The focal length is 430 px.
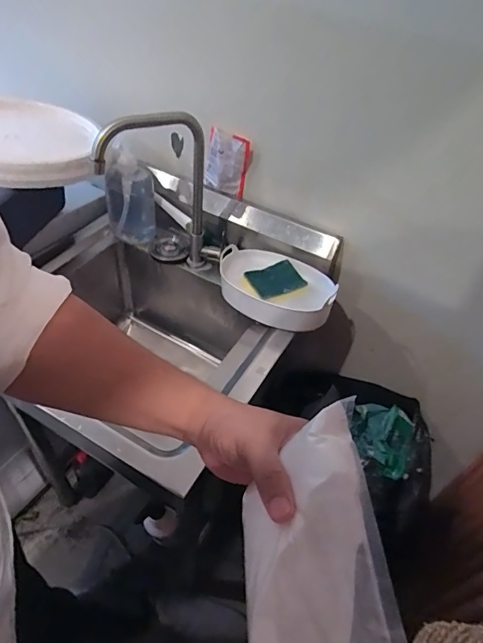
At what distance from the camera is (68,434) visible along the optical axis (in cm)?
60.1

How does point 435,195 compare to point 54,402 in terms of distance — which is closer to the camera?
point 54,402

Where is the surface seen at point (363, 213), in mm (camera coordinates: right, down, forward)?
(201, -178, 712)

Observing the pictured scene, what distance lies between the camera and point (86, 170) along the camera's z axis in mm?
701

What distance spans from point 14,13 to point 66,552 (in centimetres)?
129.3

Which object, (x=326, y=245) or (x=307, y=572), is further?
(x=326, y=245)

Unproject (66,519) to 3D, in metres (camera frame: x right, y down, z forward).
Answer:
(-0.500, 0.567, 1.234)

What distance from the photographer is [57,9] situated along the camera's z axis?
817mm

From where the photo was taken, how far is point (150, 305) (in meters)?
1.06

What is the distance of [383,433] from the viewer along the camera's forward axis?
886 mm

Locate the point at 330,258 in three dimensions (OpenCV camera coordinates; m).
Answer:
(0.159, -0.113, 0.770)

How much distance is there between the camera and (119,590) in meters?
1.13

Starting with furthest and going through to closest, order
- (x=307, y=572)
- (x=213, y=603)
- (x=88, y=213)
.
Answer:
1. (x=213, y=603)
2. (x=88, y=213)
3. (x=307, y=572)

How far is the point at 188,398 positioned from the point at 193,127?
0.44m

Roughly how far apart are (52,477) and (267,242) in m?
0.87

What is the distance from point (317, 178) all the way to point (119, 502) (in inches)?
42.23

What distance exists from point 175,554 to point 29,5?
4.334 feet

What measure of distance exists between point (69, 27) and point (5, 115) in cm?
23.6

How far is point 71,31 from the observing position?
825 mm

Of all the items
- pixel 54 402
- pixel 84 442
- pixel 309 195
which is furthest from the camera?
pixel 309 195

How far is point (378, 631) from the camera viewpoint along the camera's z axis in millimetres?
230

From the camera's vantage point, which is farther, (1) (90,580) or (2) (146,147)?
(1) (90,580)

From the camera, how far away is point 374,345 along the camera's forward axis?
892 mm
